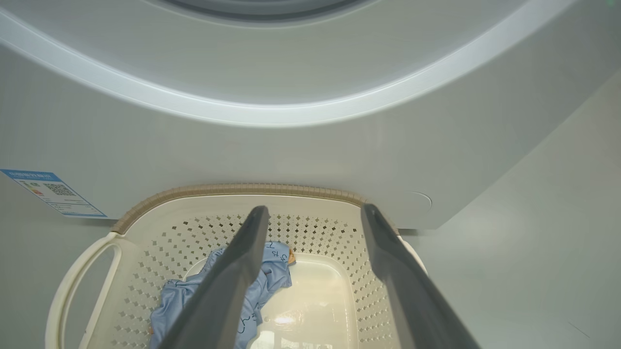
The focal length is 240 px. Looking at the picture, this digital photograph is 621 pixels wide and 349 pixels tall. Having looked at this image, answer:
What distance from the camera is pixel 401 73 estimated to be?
0.653ft

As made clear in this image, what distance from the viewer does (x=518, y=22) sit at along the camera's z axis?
0.159 metres

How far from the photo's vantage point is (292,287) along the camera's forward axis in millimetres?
344

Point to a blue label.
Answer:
(53, 191)

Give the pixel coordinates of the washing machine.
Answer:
[310, 145]

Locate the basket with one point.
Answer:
(233,190)

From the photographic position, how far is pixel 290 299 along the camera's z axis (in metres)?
0.334

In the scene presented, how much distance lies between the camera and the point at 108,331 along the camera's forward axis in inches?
8.84

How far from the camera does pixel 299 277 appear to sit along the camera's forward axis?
354 mm

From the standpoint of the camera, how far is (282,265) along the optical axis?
33.3 centimetres
